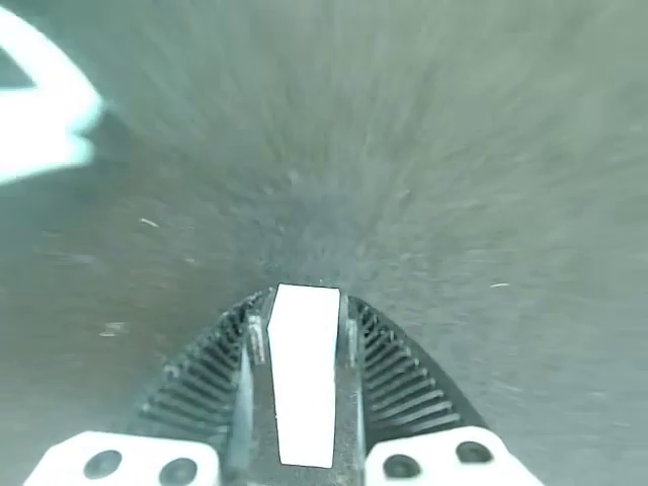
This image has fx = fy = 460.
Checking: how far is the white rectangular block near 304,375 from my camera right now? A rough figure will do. ~12 cm
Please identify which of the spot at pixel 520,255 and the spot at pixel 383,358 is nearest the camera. the spot at pixel 383,358
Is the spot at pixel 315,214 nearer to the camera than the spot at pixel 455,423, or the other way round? the spot at pixel 455,423
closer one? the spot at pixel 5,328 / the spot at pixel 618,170 the spot at pixel 618,170
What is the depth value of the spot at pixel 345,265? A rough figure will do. ~15 cm
